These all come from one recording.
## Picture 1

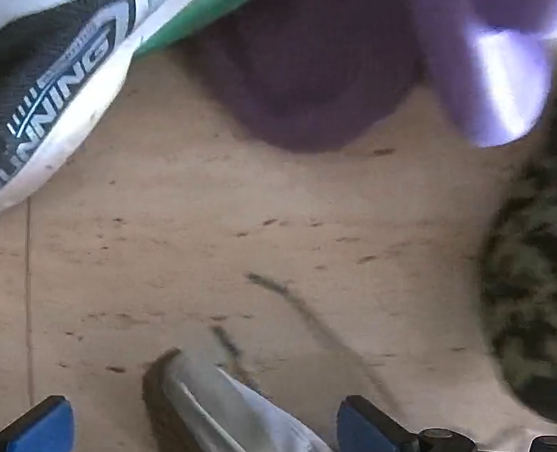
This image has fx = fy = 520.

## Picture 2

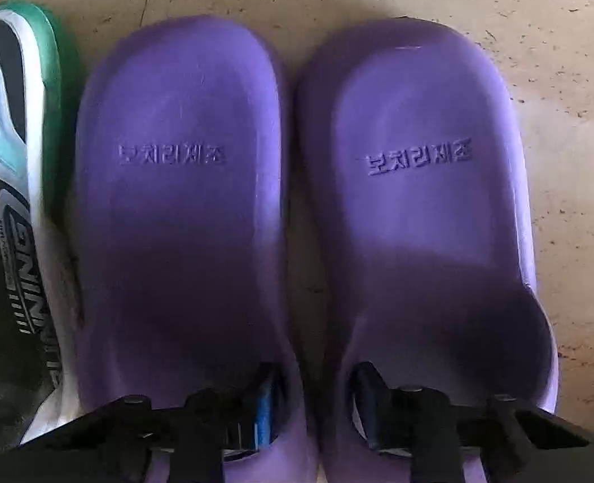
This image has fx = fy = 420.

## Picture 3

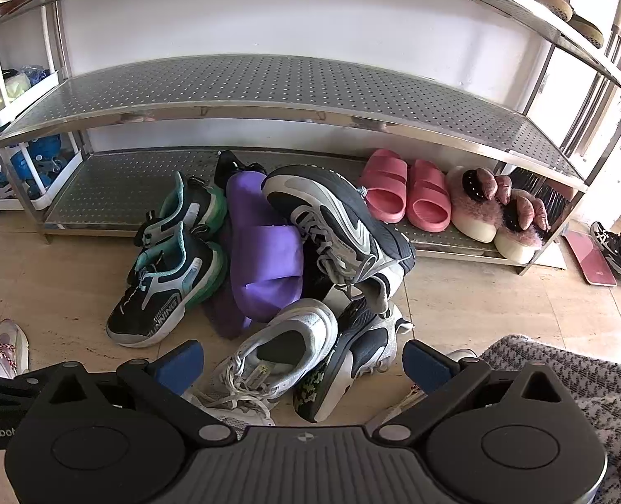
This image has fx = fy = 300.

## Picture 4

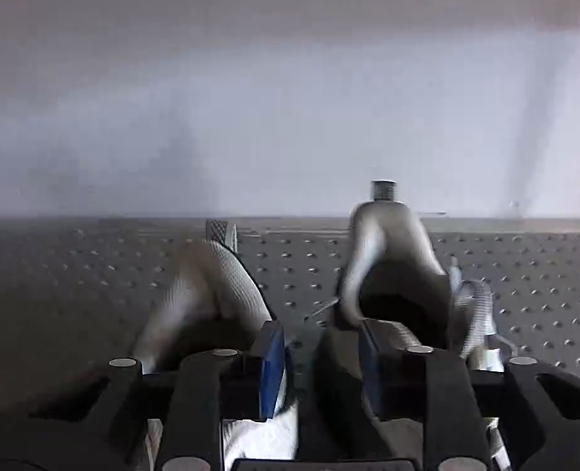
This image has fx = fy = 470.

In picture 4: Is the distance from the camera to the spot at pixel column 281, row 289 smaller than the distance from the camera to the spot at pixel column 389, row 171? Yes.
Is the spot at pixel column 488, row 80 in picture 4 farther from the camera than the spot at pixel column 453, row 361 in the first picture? Yes.
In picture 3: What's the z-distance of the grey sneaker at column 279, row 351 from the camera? Around 0.360 meters.
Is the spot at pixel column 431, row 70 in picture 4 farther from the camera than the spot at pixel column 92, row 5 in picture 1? Yes.
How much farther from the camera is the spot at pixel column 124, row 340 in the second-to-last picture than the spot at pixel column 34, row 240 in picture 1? 0.194 meters.
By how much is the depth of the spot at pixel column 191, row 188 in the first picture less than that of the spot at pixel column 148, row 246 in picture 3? 0.189 meters.
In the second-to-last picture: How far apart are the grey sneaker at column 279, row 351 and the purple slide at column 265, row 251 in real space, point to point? Around 0.130 meters.
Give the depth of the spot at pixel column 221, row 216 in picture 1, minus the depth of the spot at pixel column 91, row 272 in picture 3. -0.278 meters.
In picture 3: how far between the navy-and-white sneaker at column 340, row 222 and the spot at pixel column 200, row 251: Around 0.201 meters.
